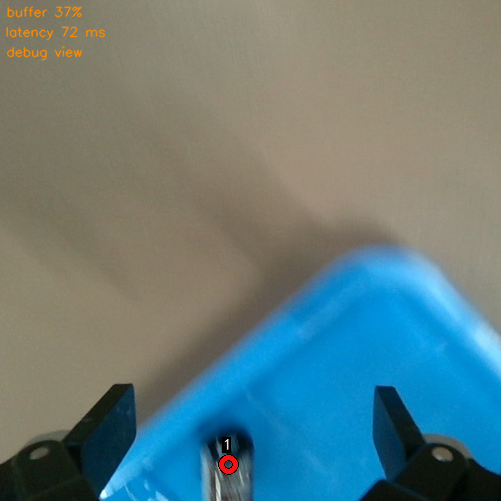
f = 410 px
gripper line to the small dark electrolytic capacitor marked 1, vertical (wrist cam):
6 cm down
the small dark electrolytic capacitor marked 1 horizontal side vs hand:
left
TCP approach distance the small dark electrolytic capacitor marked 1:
5 cm
